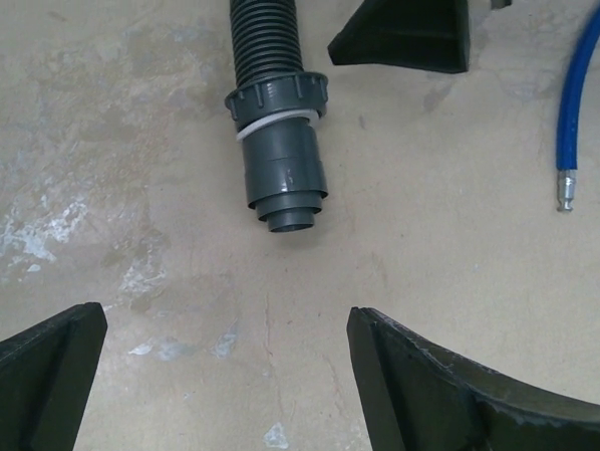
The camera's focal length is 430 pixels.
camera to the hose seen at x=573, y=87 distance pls 34.4 cm
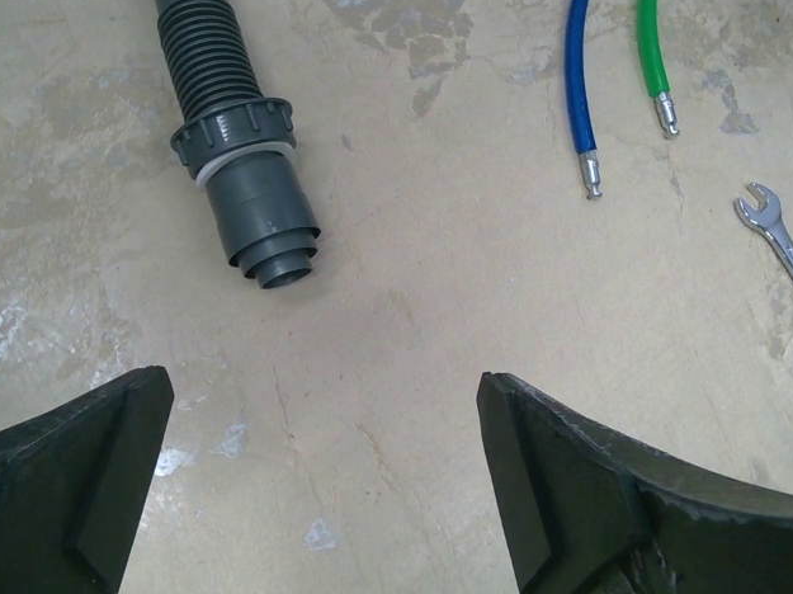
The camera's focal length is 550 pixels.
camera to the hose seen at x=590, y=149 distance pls 37.1 cm
